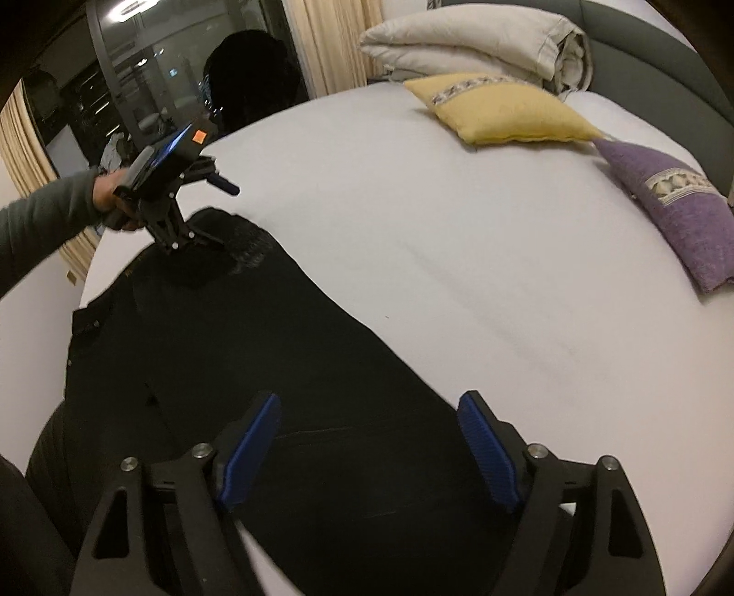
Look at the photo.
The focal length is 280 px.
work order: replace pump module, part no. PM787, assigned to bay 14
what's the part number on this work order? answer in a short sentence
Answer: the part number is PM787.
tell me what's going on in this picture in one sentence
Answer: a pair of black pants is laid out on a white bed while a hand holds a gripper device over them, with cushions and a folded quilt near the headboard.
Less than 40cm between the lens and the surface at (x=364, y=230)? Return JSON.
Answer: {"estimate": true}
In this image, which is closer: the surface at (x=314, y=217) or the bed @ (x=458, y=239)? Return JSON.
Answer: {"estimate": "bed @ (x=458, y=239)"}
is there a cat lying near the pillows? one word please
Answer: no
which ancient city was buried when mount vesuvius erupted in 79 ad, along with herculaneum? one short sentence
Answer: the city of pompeii was buried by the eruption.
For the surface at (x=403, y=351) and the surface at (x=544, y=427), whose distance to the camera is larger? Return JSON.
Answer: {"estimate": "surface at (x=403, y=351)"}
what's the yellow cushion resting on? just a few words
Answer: on the white bed
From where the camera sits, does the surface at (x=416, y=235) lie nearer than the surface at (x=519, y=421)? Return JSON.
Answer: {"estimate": false}
